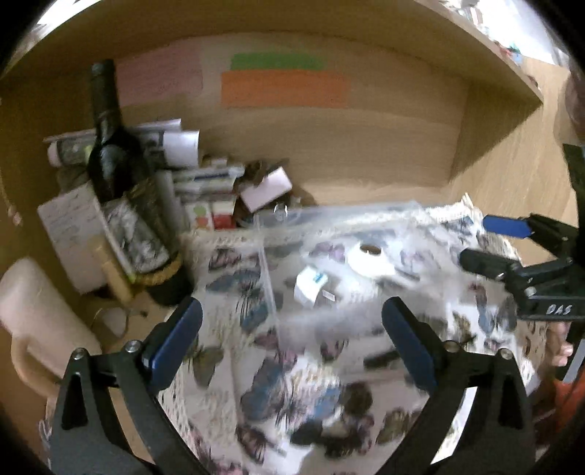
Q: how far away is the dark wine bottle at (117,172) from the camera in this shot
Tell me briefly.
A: The dark wine bottle at (117,172) sits about 14.9 centimeters away.
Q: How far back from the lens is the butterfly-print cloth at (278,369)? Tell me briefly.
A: About 19.2 centimeters from the camera.
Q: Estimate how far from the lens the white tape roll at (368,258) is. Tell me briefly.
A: 27.5 centimeters from the camera.
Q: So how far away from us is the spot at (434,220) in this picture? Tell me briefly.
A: Approximately 41.2 centimeters.
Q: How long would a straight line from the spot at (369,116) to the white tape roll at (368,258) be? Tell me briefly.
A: Close to 25.9 centimeters.
